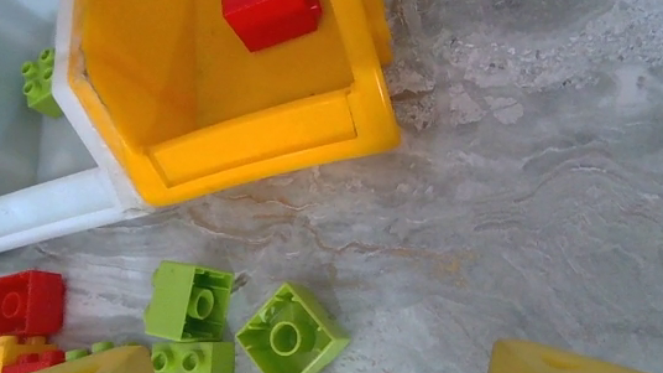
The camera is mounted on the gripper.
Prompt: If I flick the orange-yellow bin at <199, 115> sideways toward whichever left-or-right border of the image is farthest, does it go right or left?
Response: right

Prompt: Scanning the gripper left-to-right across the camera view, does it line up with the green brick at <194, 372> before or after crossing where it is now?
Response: before

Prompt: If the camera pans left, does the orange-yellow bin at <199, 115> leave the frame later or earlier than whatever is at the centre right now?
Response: later

